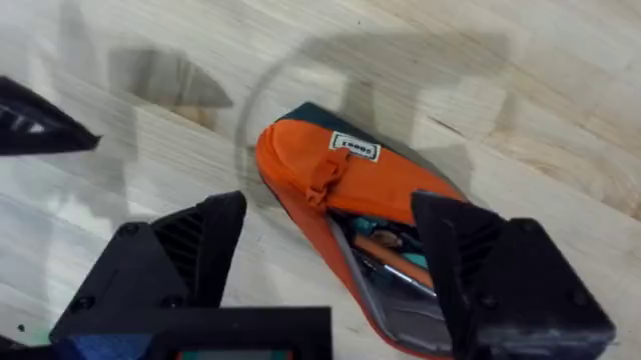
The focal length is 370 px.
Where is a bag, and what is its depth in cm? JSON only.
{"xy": [344, 180], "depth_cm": 23.1}
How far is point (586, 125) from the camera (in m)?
0.300
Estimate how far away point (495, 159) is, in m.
0.309
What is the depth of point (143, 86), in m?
0.305
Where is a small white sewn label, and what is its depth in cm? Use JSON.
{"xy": [364, 149], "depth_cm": 26.8}
